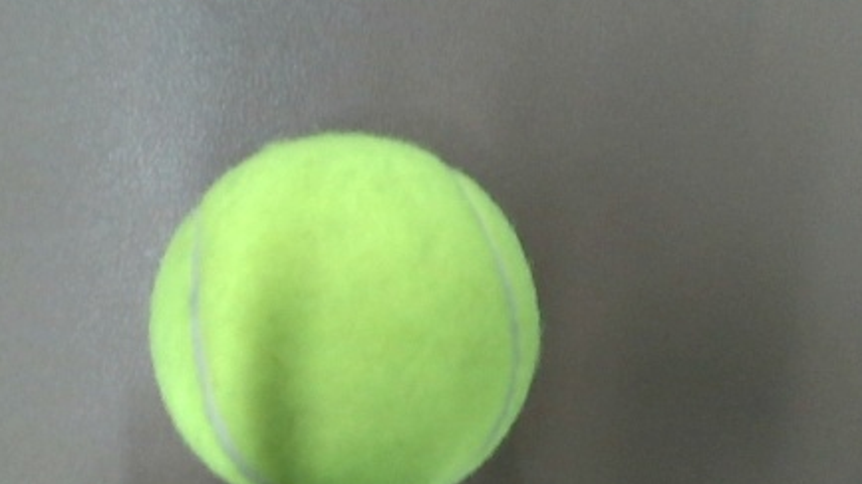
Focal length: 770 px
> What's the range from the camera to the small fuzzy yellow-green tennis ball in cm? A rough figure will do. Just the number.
13
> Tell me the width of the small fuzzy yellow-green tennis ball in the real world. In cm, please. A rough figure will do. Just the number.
7
